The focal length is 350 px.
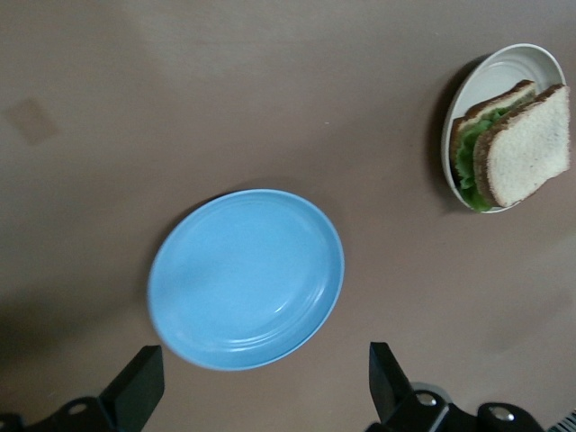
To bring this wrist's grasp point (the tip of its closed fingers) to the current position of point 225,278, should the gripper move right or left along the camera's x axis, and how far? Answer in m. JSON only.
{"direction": "left", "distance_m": 0.056}

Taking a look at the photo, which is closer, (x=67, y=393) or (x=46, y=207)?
(x=46, y=207)

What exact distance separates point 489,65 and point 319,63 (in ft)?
0.69

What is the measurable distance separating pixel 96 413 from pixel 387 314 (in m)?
0.42

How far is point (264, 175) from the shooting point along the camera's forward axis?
34.6cm

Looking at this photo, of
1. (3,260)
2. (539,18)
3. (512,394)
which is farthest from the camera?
(512,394)

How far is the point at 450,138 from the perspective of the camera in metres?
0.41

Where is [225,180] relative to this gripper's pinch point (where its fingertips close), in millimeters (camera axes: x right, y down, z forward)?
(-52, -100, 169)

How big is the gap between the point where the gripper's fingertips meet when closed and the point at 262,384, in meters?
0.29

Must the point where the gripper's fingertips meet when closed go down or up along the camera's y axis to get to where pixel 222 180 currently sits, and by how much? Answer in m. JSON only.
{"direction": "up", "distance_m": 0.100}

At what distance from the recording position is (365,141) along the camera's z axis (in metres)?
0.38

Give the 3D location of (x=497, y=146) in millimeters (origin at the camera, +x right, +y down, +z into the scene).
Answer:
(221, -79, 370)

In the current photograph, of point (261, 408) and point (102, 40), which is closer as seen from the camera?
point (102, 40)

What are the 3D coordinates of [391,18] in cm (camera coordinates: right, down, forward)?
(10.1, -20.2, 34.7)

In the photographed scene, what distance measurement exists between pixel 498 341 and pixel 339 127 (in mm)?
479

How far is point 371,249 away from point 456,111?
0.19 meters

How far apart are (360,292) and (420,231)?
0.359 feet

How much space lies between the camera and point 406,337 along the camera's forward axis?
0.49 meters

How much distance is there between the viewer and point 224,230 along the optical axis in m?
0.34

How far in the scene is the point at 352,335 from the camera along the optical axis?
1.489 feet

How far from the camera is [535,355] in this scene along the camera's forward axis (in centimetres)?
64.1

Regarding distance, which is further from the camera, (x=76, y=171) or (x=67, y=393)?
(x=67, y=393)

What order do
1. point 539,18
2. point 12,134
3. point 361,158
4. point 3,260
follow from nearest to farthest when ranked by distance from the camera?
point 12,134, point 3,260, point 361,158, point 539,18

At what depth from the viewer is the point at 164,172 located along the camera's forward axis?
1.021 ft

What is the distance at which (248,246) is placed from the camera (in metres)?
0.35

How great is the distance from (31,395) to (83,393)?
0.04 metres

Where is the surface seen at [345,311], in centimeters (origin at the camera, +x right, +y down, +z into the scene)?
(6.8, 11.5, 43.7)
